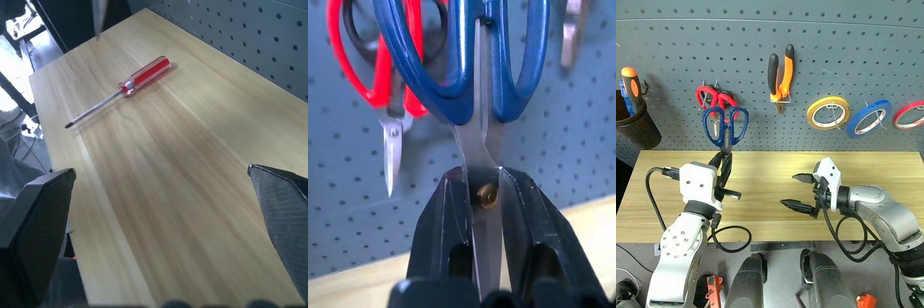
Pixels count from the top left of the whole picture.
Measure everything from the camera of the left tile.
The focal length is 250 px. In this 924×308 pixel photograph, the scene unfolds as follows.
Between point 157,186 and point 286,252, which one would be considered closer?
point 286,252

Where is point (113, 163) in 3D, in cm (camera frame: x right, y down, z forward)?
(-5.0, 1.1, 31.0)

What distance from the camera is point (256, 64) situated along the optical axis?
1.046 ft

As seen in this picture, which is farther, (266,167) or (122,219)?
(122,219)

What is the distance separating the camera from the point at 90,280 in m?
0.233

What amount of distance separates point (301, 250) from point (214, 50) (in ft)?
1.179

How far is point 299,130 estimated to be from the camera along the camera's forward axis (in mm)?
262

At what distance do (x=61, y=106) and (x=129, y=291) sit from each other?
311 mm

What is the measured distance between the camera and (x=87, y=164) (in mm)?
321

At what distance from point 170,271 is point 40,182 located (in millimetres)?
176

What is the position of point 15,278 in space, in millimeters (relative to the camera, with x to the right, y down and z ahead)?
(-35, 32, 62)

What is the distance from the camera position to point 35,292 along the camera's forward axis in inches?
2.58

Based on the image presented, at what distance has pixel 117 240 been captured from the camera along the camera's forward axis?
250mm

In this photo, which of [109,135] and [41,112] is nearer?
[109,135]

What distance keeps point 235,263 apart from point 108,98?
27.8cm

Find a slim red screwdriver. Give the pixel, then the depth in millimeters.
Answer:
[120, 87], 374 millimeters

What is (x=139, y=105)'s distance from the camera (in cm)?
35.9

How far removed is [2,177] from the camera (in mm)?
828
